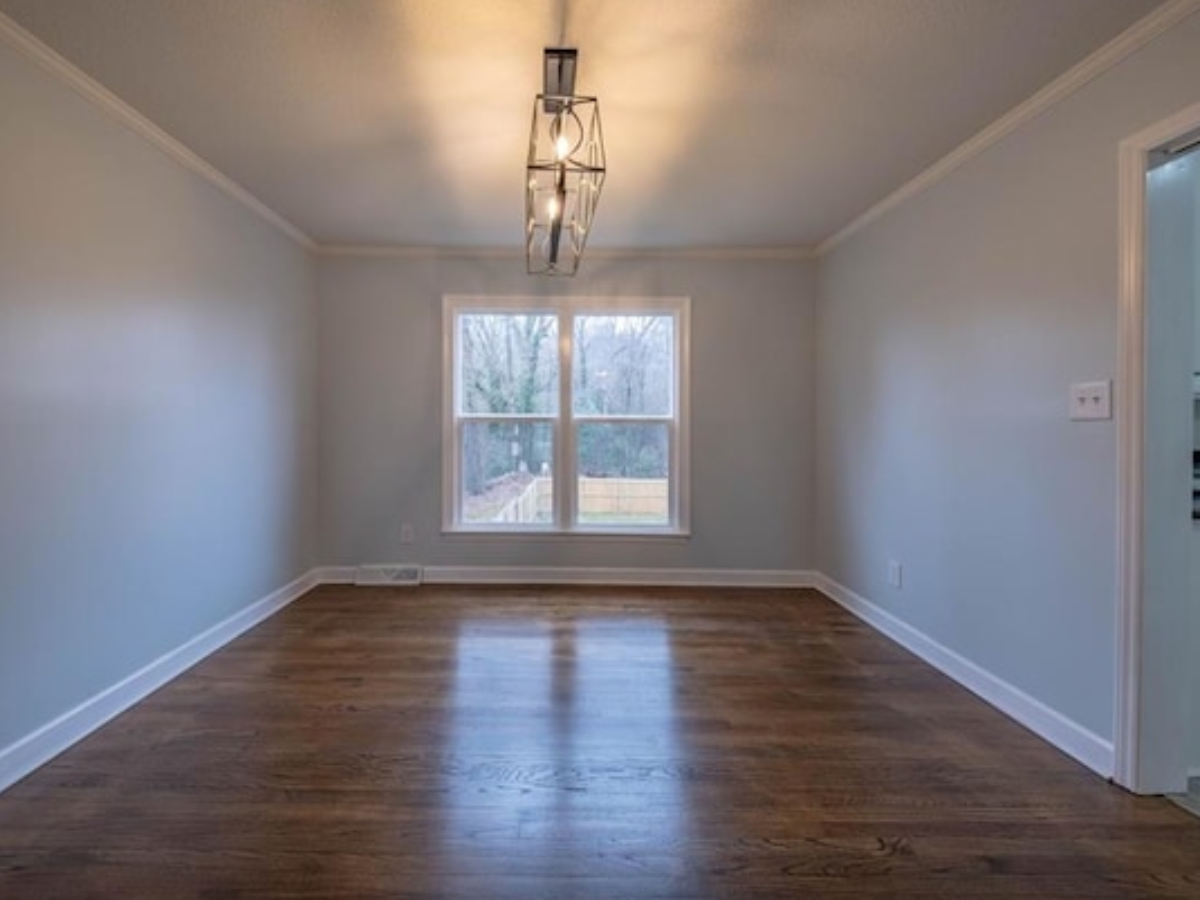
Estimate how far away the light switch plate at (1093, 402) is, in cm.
201.8
